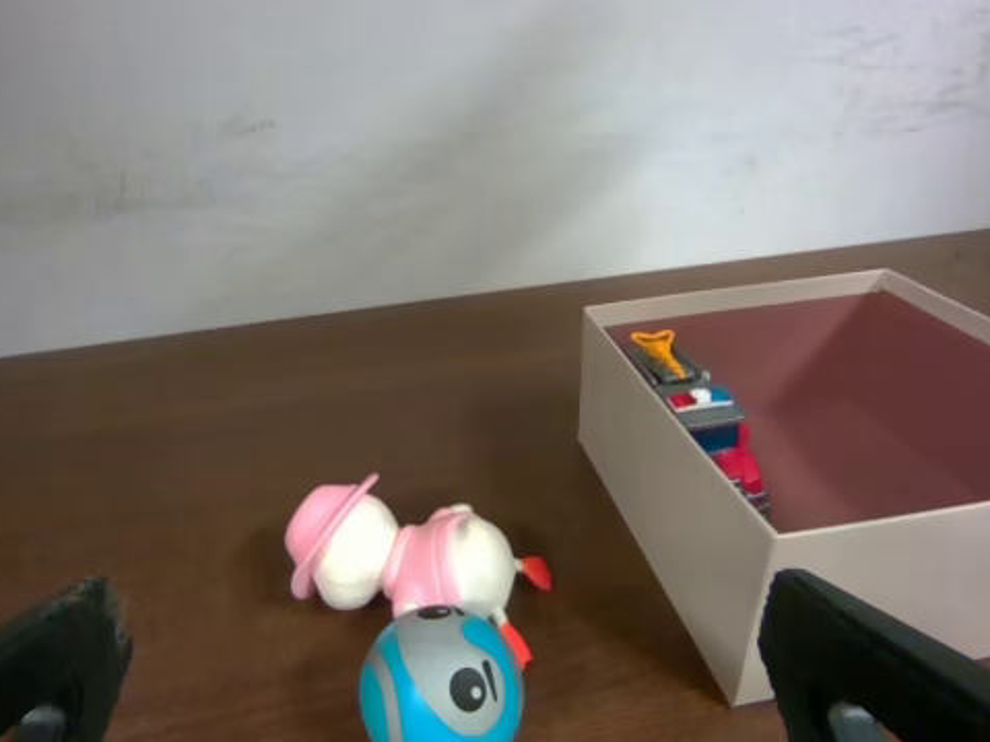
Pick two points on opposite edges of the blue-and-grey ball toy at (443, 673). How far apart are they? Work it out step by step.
Physical span ≈ 5.5 cm
Opposite edges: (361, 673), (520, 673)
Apparent span = 520 - 361 = 159 px
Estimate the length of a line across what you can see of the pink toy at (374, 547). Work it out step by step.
Physical span ≈ 10.4 cm
Opposite edges: (289, 522), (510, 588)
Apparent span = √((510 - 289)² + (588 - 522)²) = 231 px
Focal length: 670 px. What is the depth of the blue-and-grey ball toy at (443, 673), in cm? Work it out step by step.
Distance from the camera = focal length · physical span / apparent span = 670 · 5.5 / 159 = 23.2 cm
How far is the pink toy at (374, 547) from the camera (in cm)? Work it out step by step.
Distance from the camera = focal length · physical span / apparent span = 670 · 10.4 / 231 = 30.2 cm
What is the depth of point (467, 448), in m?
0.428
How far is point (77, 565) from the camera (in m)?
0.356
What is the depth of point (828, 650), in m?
0.080
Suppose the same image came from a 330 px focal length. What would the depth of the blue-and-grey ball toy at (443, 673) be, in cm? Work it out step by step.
Distance from the camera = focal length · physical span / apparent span = 330 · 5.5 / 159 = 11.4 cm
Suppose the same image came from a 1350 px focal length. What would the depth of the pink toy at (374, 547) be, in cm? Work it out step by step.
Distance from the camera = focal length · physical span / apparent span = 1350 · 10.4 / 231 = 60.8 cm
